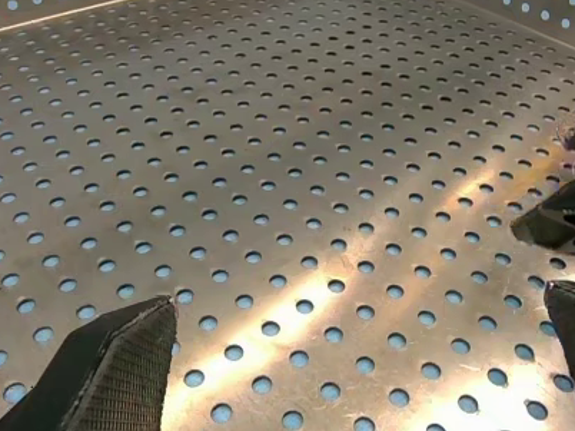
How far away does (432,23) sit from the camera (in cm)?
37.6

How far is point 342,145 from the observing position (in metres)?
0.277

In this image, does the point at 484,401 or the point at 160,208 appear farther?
the point at 160,208

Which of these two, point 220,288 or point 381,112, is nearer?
point 220,288

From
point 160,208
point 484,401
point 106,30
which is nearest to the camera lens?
point 484,401

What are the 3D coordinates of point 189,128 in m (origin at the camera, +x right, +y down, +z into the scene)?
(-0.048, -0.044, 0.289)

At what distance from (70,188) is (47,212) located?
17mm

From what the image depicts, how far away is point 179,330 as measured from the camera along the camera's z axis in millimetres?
197

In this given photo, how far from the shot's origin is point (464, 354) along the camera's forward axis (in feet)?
0.623

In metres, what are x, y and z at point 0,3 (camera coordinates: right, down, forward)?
(-0.182, -0.135, 0.371)

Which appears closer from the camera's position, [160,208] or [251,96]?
[160,208]

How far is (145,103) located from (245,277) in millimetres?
136

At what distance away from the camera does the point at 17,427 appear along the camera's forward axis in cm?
6.6

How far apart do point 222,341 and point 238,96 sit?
0.521ft

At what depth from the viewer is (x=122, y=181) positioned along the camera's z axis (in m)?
0.257

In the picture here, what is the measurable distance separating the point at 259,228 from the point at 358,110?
10.0 centimetres

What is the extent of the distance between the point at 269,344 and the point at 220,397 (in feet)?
0.082

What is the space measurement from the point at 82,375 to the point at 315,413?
0.375 ft

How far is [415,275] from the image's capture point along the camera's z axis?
0.707 ft

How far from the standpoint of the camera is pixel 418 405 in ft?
0.575

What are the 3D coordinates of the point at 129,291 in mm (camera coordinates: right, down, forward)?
(-58, 28, 212)

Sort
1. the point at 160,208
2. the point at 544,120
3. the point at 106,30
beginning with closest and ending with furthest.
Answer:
the point at 160,208 → the point at 544,120 → the point at 106,30

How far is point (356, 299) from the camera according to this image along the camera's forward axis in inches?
8.13
